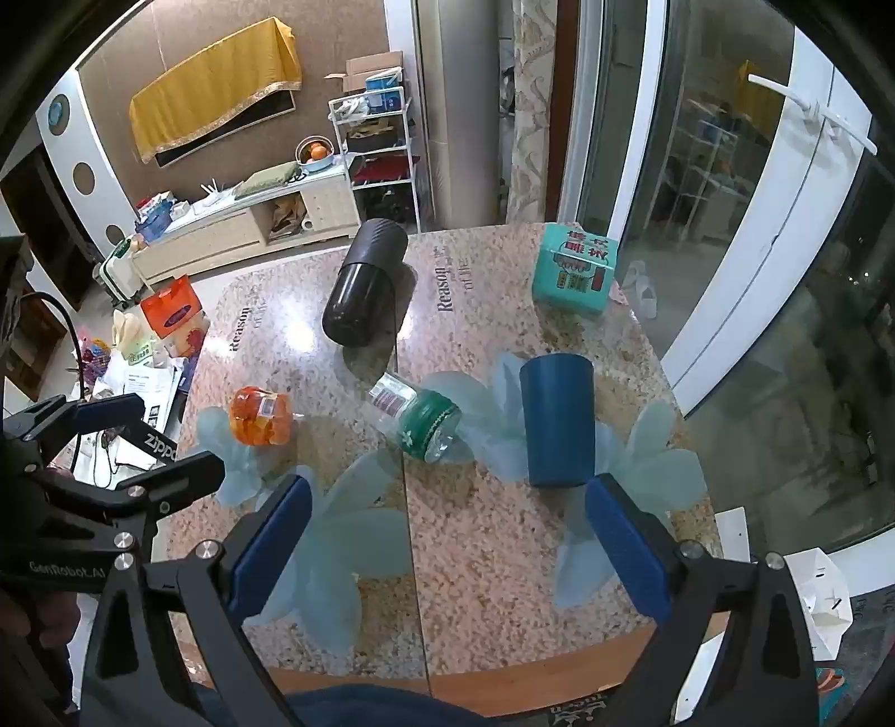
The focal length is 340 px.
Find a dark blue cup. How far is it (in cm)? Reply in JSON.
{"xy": [557, 382], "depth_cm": 29.6}
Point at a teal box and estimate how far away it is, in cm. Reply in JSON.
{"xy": [576, 263], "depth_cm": 34.9}
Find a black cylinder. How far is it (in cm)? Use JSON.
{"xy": [364, 286], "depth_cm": 38.4}
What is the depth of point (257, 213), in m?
1.520
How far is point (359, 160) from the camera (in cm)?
149.2
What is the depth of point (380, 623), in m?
0.253
